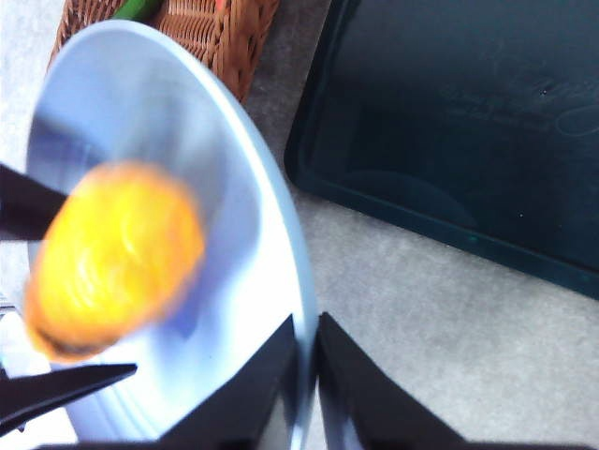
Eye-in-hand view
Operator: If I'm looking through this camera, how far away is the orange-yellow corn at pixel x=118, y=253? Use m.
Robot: 0.146 meters
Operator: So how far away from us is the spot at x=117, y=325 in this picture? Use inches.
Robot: 5.9 inches
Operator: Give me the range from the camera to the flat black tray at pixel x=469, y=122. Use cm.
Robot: 21.4 centimeters
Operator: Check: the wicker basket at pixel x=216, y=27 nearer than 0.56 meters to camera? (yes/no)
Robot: yes
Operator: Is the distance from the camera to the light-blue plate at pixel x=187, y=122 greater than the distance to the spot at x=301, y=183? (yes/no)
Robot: no
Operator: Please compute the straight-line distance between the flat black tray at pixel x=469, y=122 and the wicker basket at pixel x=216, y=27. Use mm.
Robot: 149 millimeters
